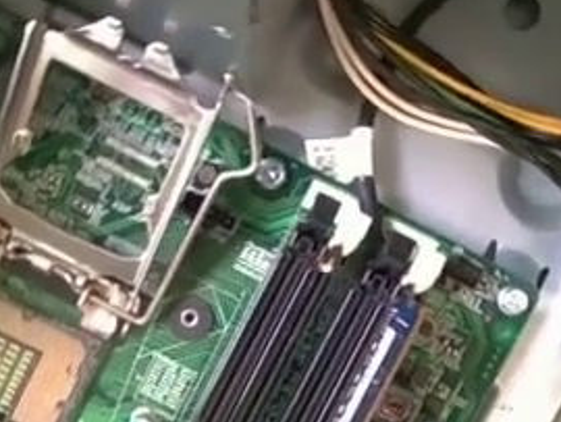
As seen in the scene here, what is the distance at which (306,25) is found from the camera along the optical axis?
22.5 cm

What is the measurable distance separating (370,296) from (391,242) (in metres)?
0.02

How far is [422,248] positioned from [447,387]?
0.04 metres

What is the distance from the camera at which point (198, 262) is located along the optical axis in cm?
21.6

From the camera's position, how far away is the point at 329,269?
0.693ft

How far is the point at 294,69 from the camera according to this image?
0.23 metres

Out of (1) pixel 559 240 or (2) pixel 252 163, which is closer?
(2) pixel 252 163

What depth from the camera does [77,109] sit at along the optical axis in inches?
8.41

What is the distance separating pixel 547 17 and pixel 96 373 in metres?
0.15

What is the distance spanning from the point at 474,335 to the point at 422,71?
71 millimetres

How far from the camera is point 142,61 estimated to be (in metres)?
0.19

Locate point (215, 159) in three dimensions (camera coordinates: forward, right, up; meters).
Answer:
(0.209, -0.017, 0.013)

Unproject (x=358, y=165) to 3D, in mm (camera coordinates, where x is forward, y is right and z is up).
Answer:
(217, 20, 12)

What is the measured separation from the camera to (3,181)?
0.689 feet

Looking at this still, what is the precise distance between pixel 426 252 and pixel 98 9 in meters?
0.10

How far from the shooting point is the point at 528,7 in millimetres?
229

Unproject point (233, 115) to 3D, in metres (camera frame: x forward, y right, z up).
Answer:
(0.201, -0.011, 0.023)

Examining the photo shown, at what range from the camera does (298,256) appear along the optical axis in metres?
0.21

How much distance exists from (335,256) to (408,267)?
18 mm
